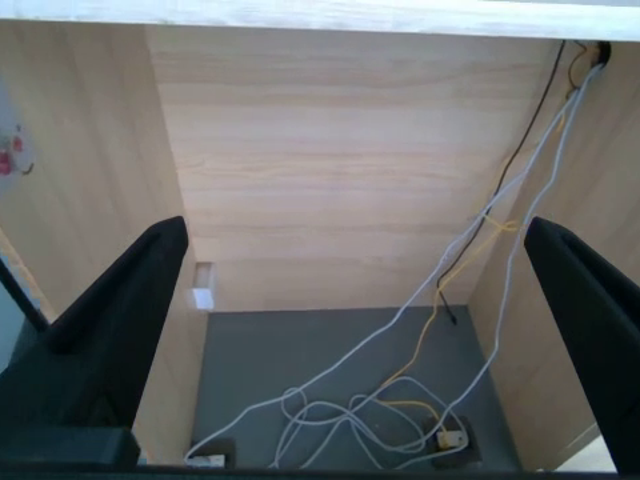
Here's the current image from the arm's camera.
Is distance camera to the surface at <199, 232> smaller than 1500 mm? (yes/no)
yes
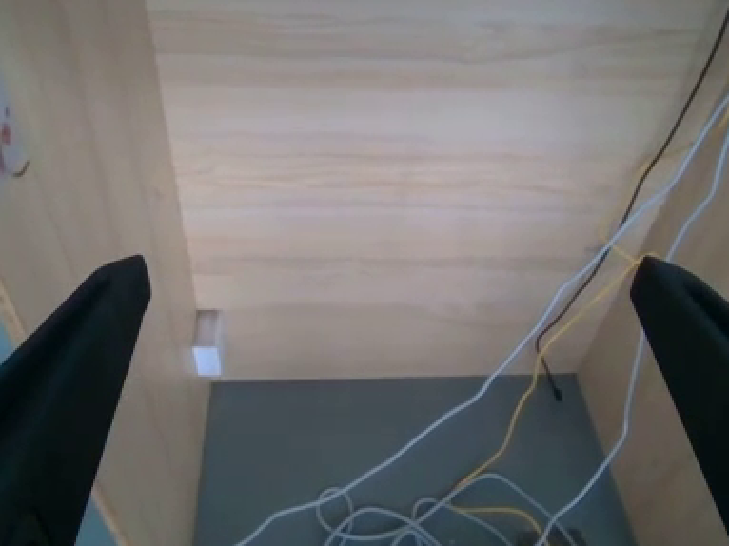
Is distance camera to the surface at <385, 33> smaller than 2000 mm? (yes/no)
yes
